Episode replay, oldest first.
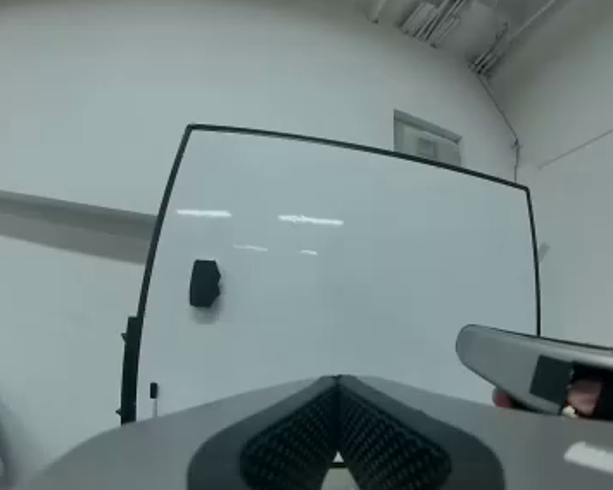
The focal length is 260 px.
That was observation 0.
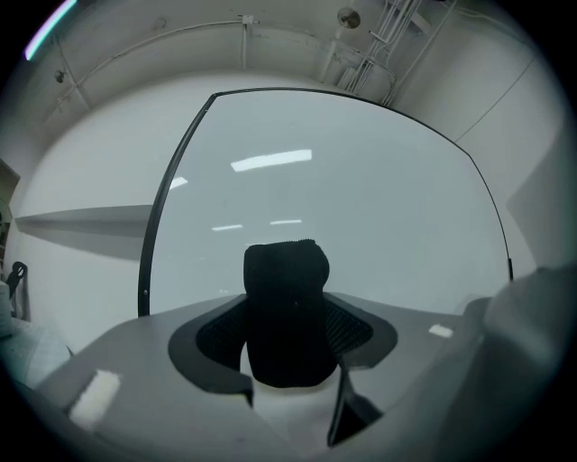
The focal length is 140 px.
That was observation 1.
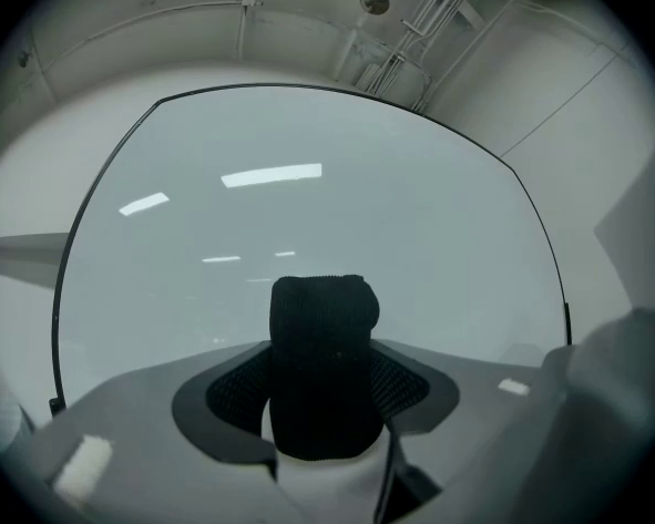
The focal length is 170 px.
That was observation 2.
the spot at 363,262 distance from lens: 144 mm
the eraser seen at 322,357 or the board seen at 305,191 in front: The eraser
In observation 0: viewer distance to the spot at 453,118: 1330 mm
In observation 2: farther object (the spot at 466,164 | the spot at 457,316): The spot at 466,164
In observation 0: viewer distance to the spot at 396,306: 650 mm
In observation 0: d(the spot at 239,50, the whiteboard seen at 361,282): 1211 mm
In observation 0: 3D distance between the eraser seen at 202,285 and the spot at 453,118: 1588 mm
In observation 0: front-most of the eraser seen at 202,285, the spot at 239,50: The eraser seen at 202,285
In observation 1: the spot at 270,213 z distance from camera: 148 mm
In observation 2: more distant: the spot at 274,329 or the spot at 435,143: The spot at 435,143
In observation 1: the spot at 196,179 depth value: 164 mm
